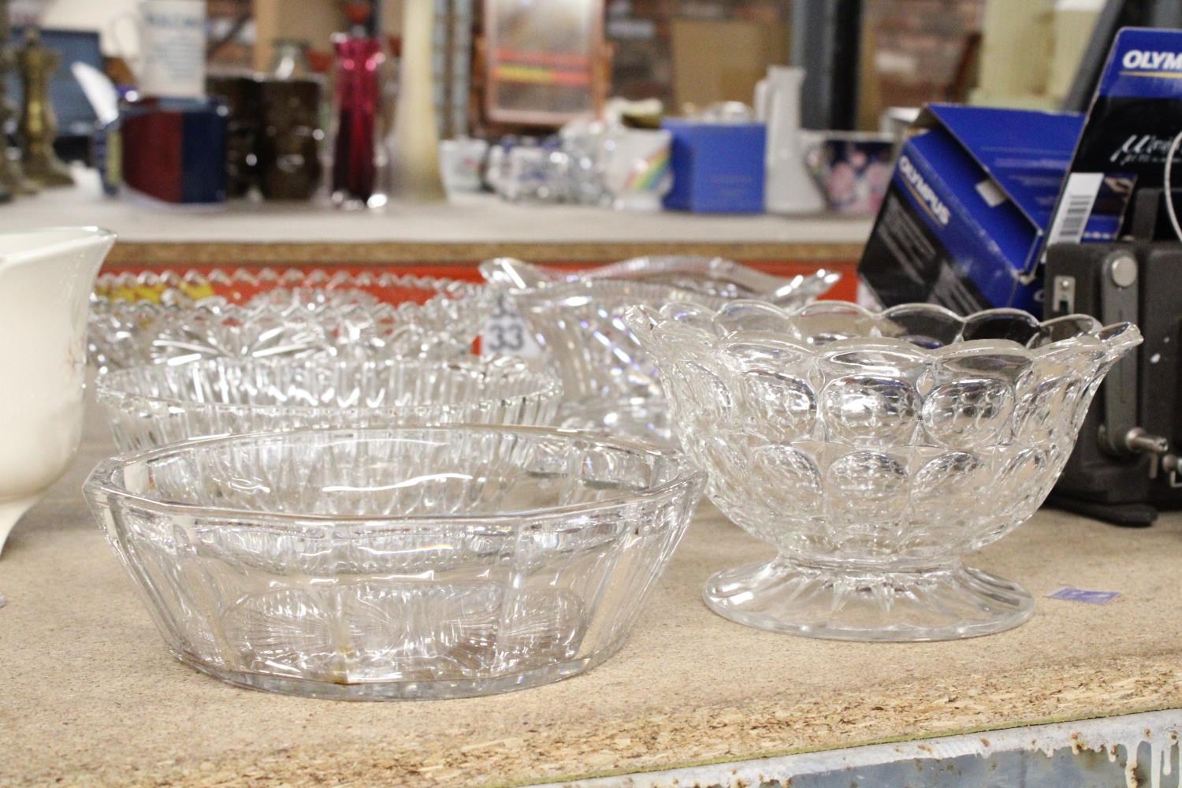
Operator: How big is the clear glass bowl at (396, 553) along its longest side? Round it.
Robot: 0.19 metres
Operator: How much length does the glass bowl foot have? Round it.
Robot: 0.13 metres
